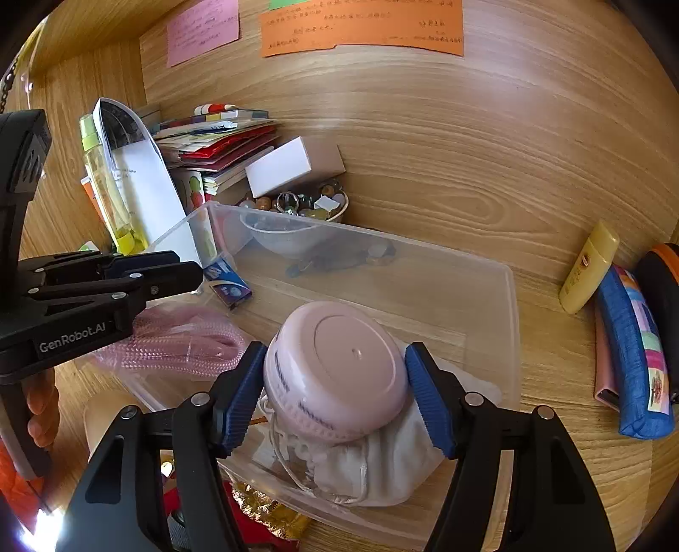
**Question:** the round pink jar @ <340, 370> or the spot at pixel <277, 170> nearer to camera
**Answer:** round pink jar @ <340, 370>

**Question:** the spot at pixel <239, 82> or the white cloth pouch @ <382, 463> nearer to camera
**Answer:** white cloth pouch @ <382, 463>

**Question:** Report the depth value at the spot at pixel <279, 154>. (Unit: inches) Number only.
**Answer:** 8.2

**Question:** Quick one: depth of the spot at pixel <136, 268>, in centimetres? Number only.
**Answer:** 13.6

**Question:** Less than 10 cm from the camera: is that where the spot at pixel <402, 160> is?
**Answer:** Nope

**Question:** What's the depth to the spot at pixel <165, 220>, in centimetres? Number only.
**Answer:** 24.2

